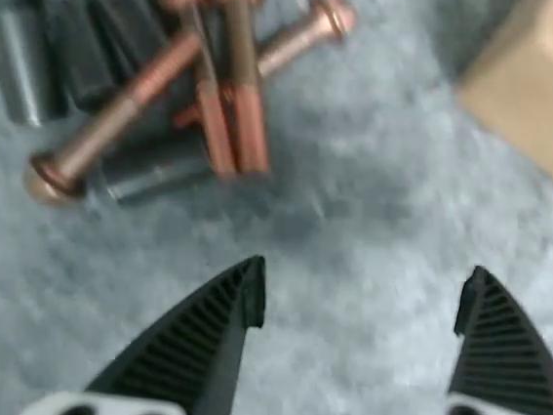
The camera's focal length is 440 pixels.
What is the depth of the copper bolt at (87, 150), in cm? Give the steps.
Physical size ≈ 6.3 cm
Endpoints: (32, 197), (178, 73)
Apparent size = sqrt((178 - 32)^2 + (197 - 73)^2) = 192 px
Depth = focal length * physical size / apparent size = 440 * 6.3 / 192 = 14.4 cm
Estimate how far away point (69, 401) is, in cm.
7.0
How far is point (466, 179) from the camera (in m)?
0.158
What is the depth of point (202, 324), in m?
0.098
